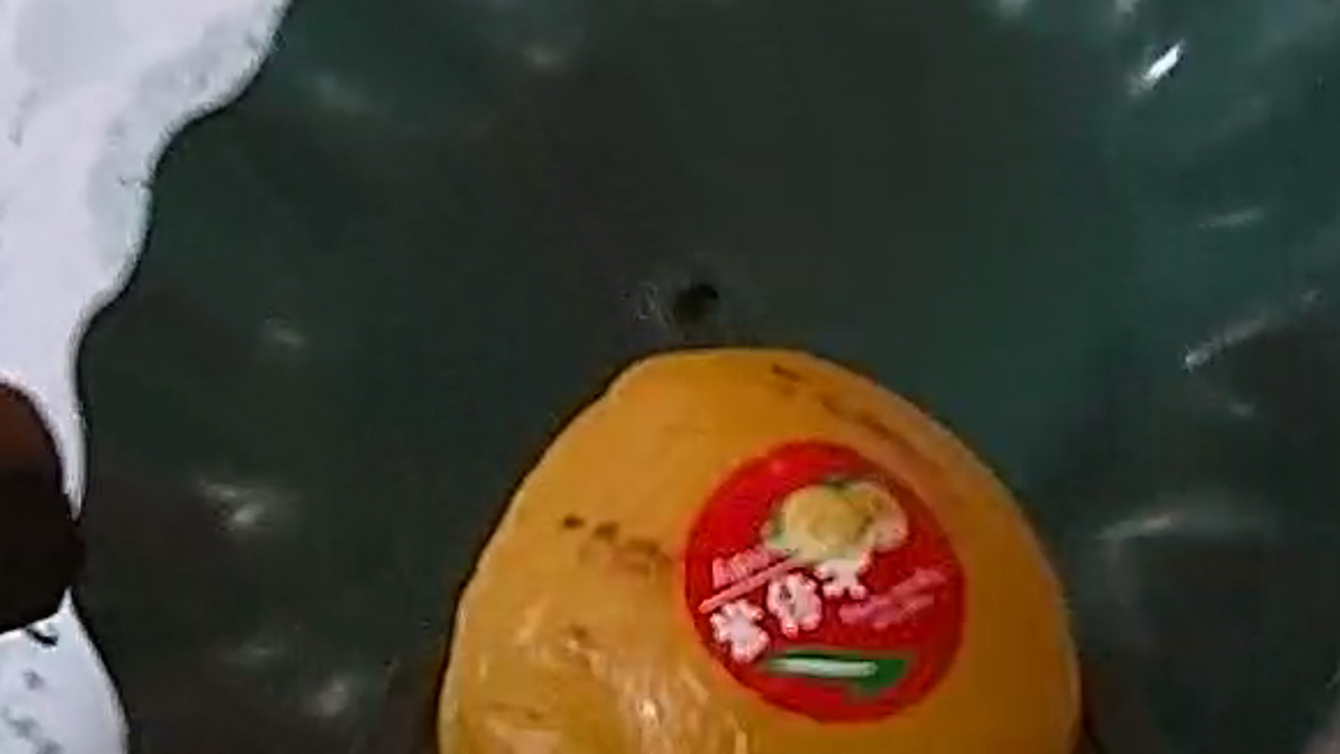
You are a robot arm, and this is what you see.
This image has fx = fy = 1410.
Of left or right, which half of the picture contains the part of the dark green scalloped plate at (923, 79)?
right
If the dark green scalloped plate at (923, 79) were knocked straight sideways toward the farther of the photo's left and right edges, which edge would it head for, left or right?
left
